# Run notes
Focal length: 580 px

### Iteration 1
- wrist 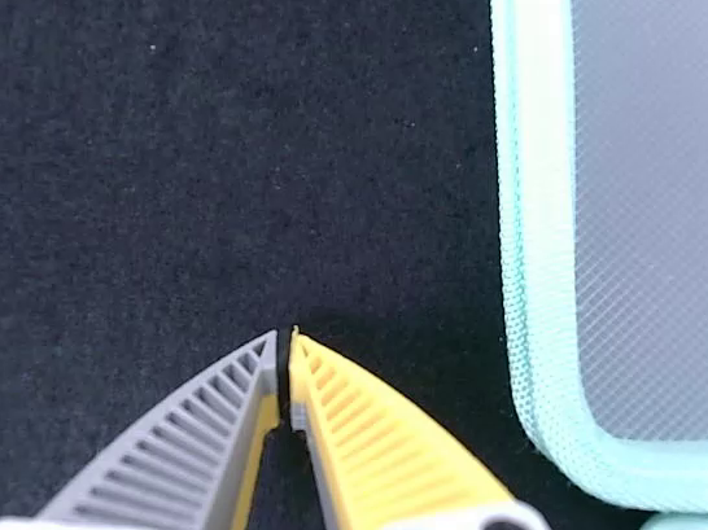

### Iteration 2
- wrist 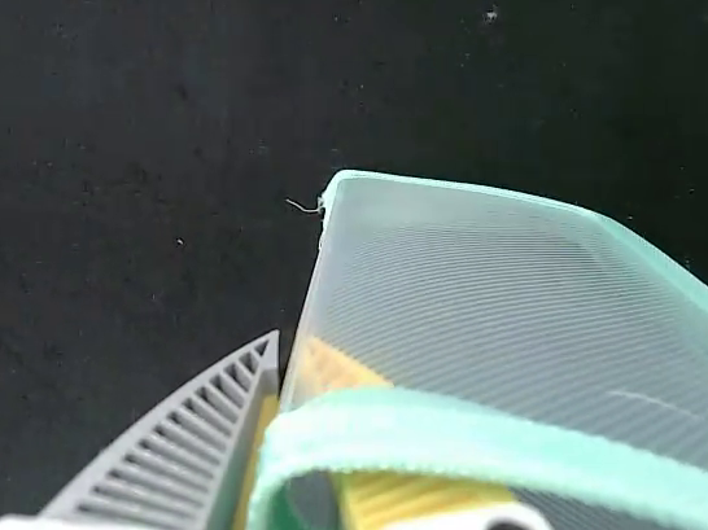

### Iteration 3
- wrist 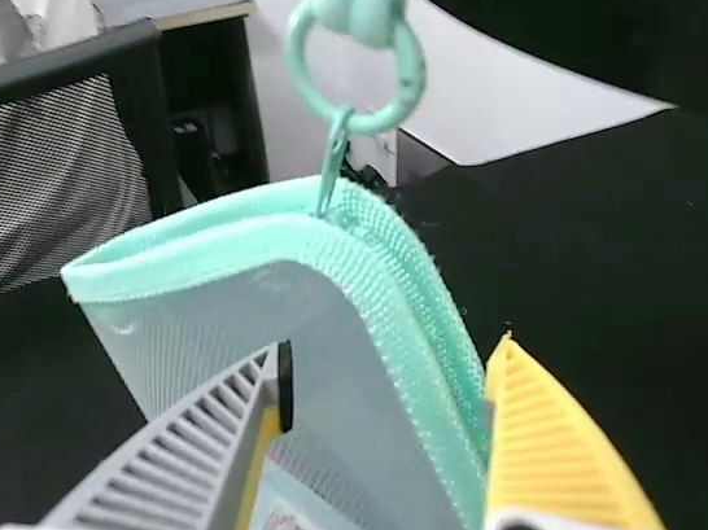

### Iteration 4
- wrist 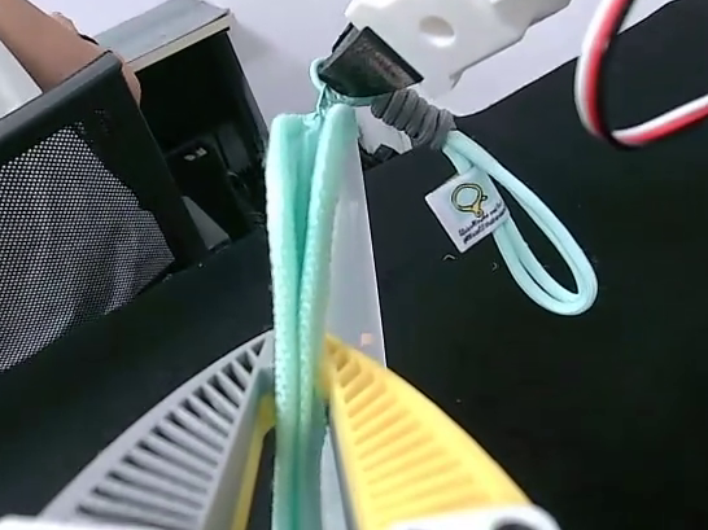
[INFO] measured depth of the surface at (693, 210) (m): 0.39
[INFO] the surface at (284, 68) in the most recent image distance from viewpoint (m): 1.56
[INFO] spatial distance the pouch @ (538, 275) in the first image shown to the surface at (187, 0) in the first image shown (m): 0.13
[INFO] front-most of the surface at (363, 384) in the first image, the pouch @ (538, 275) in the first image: surface at (363, 384) in the first image
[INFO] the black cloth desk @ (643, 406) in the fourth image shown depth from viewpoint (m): 0.30
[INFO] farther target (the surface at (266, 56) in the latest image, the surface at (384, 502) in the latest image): surface at (266, 56) in the latest image
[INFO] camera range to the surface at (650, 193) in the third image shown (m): 0.52
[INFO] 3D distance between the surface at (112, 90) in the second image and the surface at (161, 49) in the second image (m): 0.03
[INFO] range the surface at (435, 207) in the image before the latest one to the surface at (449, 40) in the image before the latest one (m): 0.79
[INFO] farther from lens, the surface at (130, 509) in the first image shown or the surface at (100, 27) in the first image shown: surface at (100, 27) in the first image shown
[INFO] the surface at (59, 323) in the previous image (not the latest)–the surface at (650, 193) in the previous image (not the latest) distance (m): 0.54
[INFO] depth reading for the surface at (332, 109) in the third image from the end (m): 0.27
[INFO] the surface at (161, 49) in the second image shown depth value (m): 0.28
